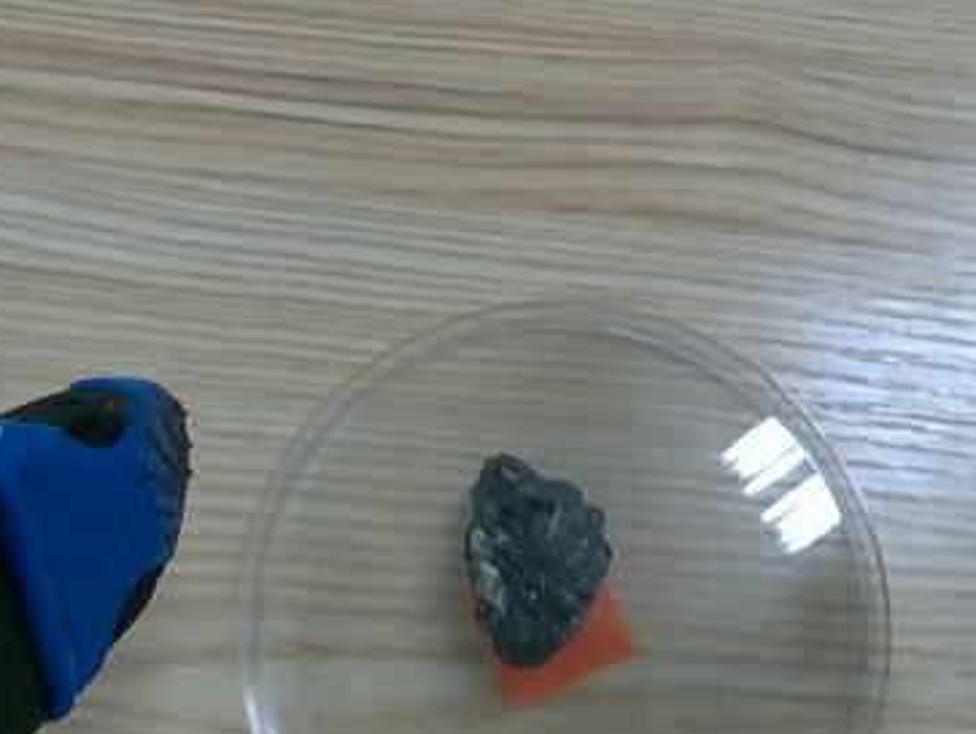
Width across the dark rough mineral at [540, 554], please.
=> 2.0cm
